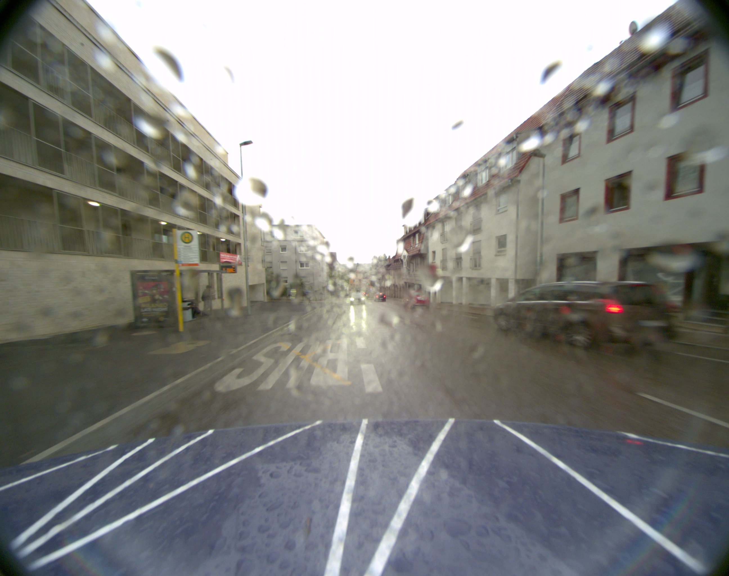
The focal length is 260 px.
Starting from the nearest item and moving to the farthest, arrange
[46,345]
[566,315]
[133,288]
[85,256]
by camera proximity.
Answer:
[566,315] < [46,345] < [85,256] < [133,288]

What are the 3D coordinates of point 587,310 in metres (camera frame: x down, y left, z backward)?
(0.46, -5.04, -5.82)

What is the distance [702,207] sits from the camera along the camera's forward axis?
7.55 meters

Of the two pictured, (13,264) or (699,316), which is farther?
(13,264)

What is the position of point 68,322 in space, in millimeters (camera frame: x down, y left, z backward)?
(1199, 11354, -9758)

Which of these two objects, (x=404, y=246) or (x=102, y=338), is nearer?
(x=102, y=338)

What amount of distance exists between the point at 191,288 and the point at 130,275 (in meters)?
2.67

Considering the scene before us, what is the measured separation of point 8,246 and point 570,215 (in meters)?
21.2

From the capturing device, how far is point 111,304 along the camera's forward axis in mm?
11613

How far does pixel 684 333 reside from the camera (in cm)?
456

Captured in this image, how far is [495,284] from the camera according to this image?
17.6 m

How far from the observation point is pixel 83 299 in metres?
10.3

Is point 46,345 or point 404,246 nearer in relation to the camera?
point 46,345

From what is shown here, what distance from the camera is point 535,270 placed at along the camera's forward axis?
15221 mm

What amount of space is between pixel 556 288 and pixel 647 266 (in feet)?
11.6

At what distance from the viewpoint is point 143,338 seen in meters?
8.69

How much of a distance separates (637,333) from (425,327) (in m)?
6.04

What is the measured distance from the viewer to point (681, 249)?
8.01 m

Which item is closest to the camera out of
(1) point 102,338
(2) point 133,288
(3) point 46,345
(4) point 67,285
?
(3) point 46,345

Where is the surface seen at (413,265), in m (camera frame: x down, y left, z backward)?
(-3.61, -6.92, -36.94)

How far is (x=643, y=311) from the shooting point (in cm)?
485

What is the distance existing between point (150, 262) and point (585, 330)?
18922 mm

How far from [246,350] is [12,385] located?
151 inches
